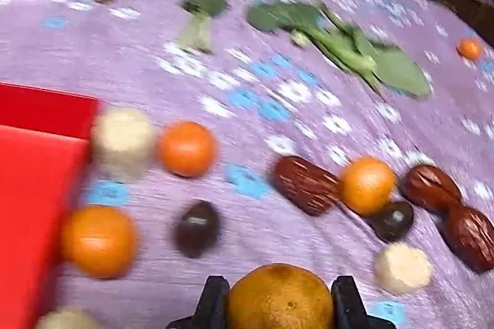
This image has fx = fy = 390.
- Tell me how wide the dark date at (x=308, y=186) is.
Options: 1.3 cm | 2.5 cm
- 2.5 cm
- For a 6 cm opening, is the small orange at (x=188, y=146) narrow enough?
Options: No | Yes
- Yes
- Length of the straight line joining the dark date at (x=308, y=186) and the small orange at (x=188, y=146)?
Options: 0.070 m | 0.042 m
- 0.070 m
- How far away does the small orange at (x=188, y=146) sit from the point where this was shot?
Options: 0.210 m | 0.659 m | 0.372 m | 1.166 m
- 0.210 m
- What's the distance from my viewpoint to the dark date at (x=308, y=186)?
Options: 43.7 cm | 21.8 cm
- 21.8 cm
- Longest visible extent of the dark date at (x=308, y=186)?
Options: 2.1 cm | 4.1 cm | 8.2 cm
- 4.1 cm
